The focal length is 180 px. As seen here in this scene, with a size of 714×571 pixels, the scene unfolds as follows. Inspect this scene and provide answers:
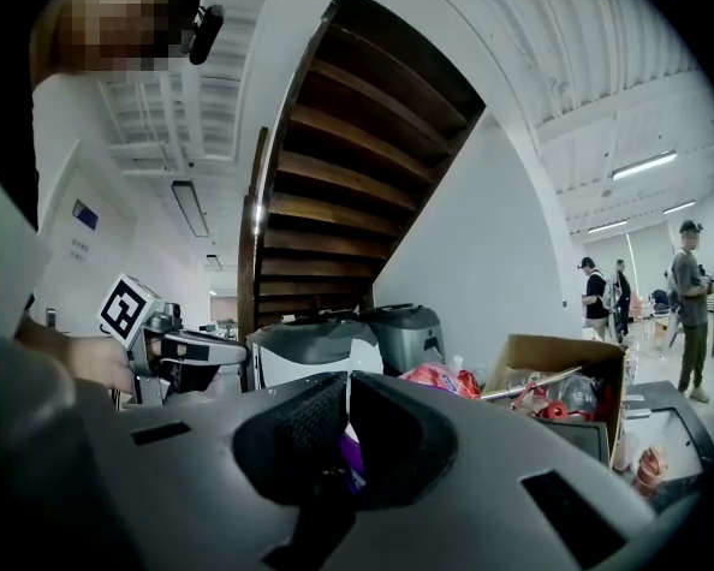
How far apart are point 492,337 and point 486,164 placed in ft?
4.162

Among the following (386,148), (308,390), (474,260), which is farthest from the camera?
(474,260)

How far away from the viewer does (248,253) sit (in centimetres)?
154.5

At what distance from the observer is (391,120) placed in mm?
895

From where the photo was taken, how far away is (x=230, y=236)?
2.820 m

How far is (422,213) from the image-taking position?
151.9 cm

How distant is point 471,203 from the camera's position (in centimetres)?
117.8

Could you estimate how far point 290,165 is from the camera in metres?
0.899

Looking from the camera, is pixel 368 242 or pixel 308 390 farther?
pixel 368 242

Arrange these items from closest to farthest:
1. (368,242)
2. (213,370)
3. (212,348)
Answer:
(212,348) < (213,370) < (368,242)

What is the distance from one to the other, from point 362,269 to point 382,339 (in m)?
0.961

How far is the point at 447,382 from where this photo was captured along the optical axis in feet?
1.104

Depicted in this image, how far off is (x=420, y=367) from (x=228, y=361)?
1.184 feet

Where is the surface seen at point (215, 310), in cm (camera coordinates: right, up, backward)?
(-347.0, -63.8, -374.2)

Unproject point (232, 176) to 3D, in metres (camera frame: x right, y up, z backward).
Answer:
(-1.314, 1.169, -1.507)

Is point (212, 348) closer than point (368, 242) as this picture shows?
Yes

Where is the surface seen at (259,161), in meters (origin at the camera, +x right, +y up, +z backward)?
(-0.737, 0.945, -1.106)

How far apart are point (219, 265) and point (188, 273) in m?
0.709

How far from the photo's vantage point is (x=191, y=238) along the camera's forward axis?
8.457 feet

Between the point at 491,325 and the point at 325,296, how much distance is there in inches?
62.56

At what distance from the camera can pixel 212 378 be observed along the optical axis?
0.197 m

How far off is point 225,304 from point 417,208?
465.6cm

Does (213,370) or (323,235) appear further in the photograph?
(323,235)
